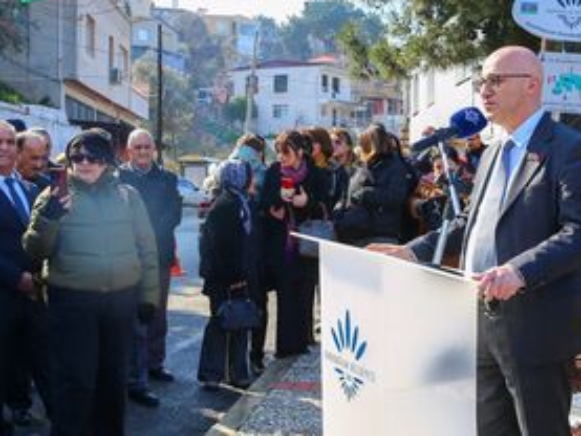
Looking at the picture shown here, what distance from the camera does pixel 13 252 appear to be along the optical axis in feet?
19.2

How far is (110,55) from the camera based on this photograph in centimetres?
3617

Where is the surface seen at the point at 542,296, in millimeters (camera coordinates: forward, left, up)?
(3272, -831, -260)

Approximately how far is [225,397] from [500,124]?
13.8 feet

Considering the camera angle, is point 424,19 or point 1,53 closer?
point 424,19

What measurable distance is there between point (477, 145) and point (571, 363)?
7.62 m

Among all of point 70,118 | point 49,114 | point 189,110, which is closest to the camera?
point 49,114

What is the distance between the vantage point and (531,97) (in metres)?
3.41

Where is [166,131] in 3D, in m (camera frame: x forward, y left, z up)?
(60.02, 7.26, 5.16)

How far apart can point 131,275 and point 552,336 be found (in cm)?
243

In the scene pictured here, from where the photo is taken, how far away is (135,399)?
699 cm

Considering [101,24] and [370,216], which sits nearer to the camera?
[370,216]

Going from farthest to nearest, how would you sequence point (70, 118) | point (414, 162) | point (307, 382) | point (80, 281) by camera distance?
point (70, 118) > point (414, 162) > point (307, 382) > point (80, 281)

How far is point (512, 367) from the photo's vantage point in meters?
3.31

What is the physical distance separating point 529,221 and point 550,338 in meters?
0.40

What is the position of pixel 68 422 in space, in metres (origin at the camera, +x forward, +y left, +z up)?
(4.89, 1.05, -0.97)

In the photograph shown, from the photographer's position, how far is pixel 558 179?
129 inches

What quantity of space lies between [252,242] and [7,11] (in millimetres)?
23000

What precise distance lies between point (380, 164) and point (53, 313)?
3.41 m

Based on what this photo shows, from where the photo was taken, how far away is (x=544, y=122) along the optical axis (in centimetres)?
342

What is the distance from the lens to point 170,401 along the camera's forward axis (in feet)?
23.1

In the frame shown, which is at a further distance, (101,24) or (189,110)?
(189,110)

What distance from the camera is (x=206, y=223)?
23.4 feet
